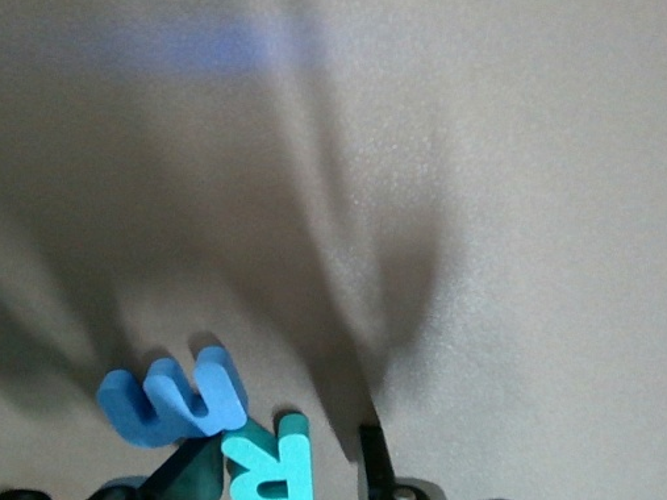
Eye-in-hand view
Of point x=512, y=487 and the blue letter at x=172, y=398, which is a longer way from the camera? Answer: point x=512, y=487
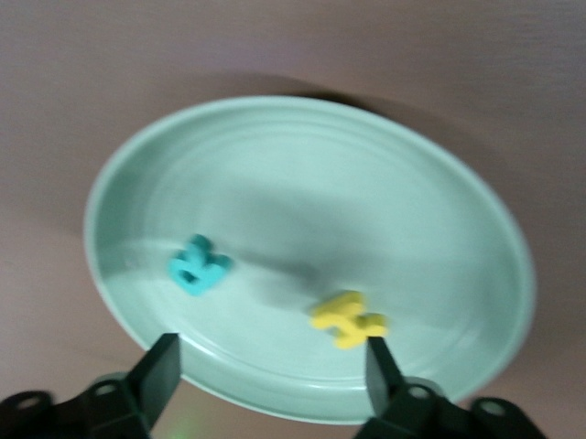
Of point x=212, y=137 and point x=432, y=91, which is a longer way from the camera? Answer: point x=212, y=137
